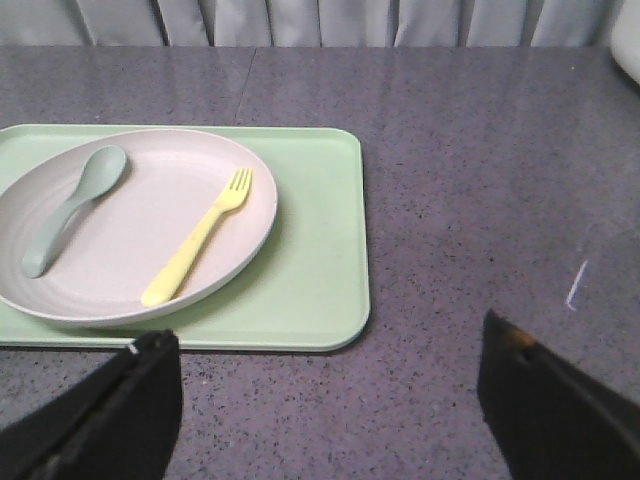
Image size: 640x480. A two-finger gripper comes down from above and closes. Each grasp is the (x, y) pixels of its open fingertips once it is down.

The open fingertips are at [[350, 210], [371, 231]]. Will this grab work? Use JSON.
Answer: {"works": false, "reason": "slips"}

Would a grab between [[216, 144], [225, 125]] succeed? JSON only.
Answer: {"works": false, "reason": "off_balance"}

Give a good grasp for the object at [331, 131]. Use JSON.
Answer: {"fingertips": [[345, 218], [376, 218]]}

